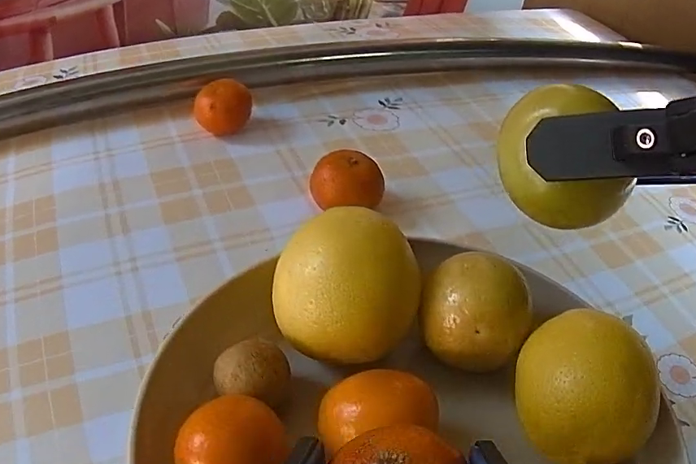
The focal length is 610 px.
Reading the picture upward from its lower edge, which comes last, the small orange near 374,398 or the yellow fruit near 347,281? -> the yellow fruit
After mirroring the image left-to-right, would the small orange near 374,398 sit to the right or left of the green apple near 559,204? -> right
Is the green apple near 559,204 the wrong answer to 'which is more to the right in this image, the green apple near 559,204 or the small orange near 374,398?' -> no
